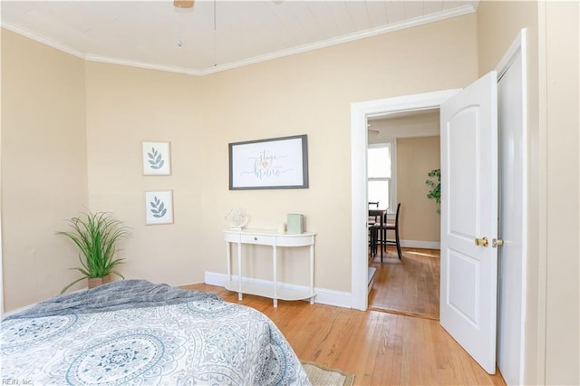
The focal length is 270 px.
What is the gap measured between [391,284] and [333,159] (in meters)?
1.85

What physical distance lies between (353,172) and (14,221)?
3.24 meters

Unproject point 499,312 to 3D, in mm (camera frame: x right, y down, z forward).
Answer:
(1428, 811, 1815)

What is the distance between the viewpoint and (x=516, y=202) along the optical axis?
1572 millimetres

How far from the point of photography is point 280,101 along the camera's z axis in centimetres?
304

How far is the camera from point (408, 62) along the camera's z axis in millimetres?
2486

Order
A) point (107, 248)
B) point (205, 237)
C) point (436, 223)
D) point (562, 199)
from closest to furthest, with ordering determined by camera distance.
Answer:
point (562, 199) < point (107, 248) < point (205, 237) < point (436, 223)

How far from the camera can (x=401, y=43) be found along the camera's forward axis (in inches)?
99.0

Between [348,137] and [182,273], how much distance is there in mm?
2640

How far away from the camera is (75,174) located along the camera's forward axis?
2955 mm

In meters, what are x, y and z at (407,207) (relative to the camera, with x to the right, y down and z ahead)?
(2.47, 0.31, 5.61)

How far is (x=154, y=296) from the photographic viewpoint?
1537mm

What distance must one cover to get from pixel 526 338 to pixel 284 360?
4.16 feet

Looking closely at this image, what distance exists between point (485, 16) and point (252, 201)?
2.72m

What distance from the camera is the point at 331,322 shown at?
97.3 inches

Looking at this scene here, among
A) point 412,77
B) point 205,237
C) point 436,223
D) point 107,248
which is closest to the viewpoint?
point 412,77

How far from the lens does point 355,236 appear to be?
2.69 meters

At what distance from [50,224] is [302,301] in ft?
9.03

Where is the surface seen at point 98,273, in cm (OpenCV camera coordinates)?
(-206, 86, 287)

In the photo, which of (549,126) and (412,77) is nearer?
(549,126)

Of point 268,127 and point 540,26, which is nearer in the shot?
point 540,26

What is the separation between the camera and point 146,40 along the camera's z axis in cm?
276
